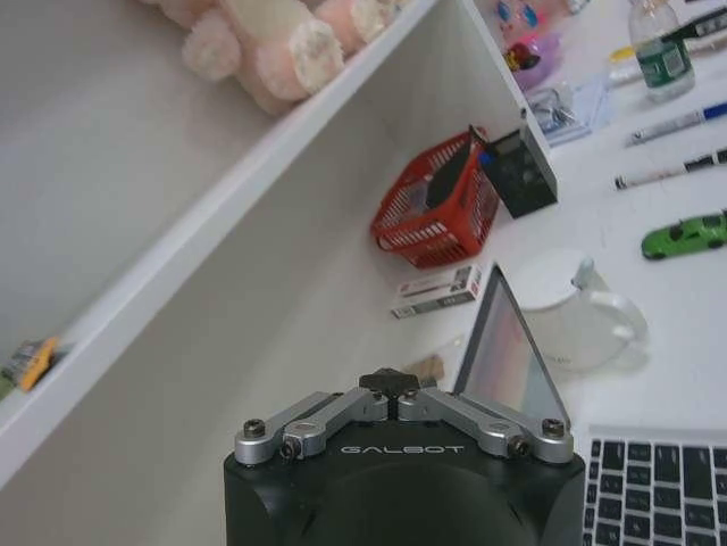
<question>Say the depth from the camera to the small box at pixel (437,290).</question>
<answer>Along the camera's viewing axis, the small box at pixel (437,290) is 662 mm out.</answer>
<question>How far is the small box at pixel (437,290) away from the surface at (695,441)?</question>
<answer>Measured in 3D, the distance from the small box at pixel (437,290) to the surface at (695,441) is 373 mm.</answer>
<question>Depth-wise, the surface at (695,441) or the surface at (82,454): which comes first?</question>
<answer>Depth-wise, of the surface at (695,441) and the surface at (82,454), the nearer is the surface at (695,441).</answer>
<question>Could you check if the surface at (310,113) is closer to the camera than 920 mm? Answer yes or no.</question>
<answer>yes</answer>
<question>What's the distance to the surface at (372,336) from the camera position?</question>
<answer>The camera sees the surface at (372,336) at a depth of 726 mm.</answer>
